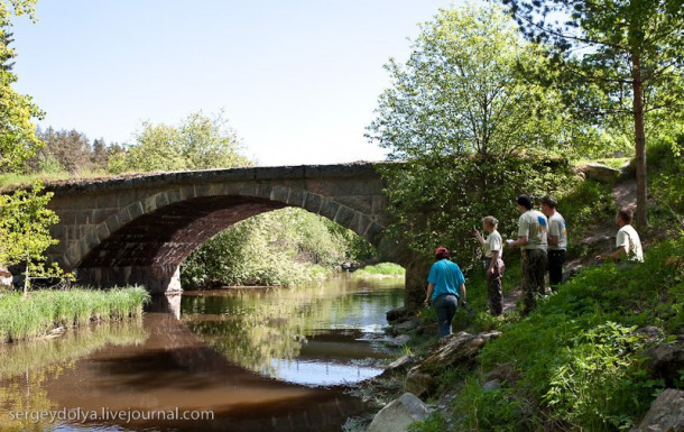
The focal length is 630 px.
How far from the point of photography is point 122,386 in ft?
27.7

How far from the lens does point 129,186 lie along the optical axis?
691 inches

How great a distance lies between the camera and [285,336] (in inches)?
513

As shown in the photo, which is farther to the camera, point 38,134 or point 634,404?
point 38,134

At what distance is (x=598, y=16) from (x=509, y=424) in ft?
19.9

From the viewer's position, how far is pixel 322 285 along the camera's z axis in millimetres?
29734

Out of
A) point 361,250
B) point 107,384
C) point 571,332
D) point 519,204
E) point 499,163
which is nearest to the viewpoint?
point 571,332

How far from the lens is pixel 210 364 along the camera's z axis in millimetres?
10125

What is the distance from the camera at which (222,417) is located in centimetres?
687

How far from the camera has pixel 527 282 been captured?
7109 millimetres

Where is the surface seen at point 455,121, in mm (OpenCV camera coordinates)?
(2119, -1754, 11727)

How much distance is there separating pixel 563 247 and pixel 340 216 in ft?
24.2

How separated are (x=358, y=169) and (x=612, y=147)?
538 cm

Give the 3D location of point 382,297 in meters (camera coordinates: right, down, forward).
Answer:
(1.39, 2.78, 21.39)

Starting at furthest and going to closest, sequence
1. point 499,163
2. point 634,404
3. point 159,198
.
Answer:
point 159,198, point 499,163, point 634,404

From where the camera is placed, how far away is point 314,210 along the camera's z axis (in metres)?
14.9

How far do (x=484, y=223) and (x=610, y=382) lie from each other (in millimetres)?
4012

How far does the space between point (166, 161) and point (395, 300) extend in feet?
44.3

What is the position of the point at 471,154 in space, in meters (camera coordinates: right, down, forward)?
(2.43, -1.16, 11.83)

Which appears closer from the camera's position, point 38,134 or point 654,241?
point 654,241

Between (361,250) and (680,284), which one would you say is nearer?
(680,284)

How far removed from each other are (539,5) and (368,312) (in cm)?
1009

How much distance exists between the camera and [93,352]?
36.0 ft
